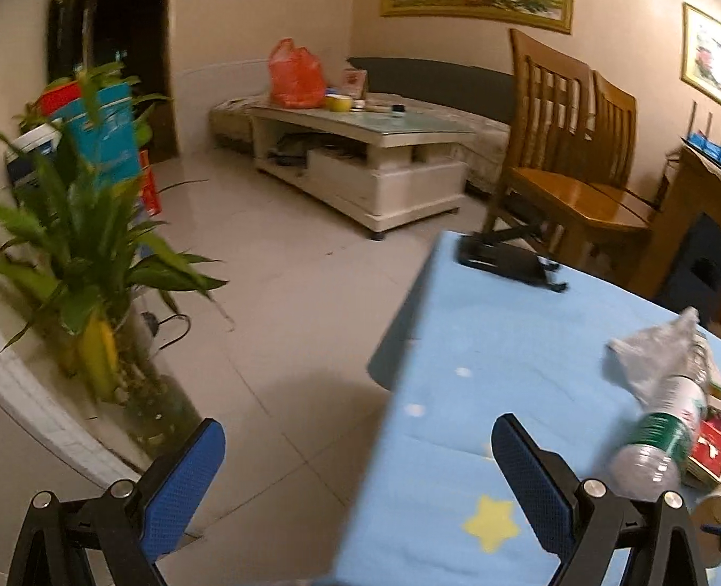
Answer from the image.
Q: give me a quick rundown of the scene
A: It's a home interior with a tiled floor, seen past two gripper jaws. A cloth-covered table with a few items on it fills the right foreground, and a leafy plant stands on the left. Wooden chairs, a low table and a long seat are further back.
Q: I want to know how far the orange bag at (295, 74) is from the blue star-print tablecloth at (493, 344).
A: 1.74 m
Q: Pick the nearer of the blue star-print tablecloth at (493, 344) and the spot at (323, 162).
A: the blue star-print tablecloth at (493, 344)
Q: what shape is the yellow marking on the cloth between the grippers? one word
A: Star
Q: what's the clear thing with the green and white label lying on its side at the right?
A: It's a plastic bottle.
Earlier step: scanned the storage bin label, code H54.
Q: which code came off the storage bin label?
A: The bin label code was H54.
